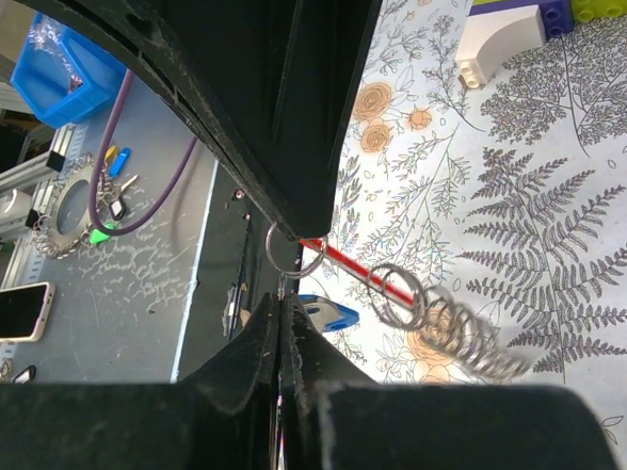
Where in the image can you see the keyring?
(321, 257)

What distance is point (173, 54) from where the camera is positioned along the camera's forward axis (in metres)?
0.11

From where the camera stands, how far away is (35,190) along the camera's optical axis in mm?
754

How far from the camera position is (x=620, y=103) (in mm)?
300

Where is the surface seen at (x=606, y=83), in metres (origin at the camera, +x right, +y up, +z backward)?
(0.188, 0.097, -0.309)

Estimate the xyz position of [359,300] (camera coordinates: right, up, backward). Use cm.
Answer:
(3.4, -4.9, -34.6)

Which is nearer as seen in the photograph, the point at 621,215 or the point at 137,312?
the point at 621,215

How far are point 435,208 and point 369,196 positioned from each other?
0.06 metres

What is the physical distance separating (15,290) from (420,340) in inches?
24.05

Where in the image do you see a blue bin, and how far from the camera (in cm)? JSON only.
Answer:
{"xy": [57, 74], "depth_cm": 74.3}

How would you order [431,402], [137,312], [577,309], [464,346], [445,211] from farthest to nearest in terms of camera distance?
[137,312], [445,211], [464,346], [577,309], [431,402]

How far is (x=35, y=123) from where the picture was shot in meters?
2.74

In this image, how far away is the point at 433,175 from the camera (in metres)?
0.35

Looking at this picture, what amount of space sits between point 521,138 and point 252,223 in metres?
0.24

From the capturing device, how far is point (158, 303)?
0.47 m

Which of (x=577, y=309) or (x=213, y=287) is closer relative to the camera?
(x=577, y=309)

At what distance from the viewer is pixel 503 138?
0.33 meters

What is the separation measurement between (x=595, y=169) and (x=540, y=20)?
0.12 metres

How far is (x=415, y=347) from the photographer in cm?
31.0
